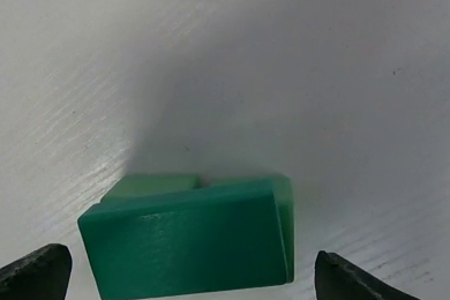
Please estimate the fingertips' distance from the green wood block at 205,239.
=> 17 mm
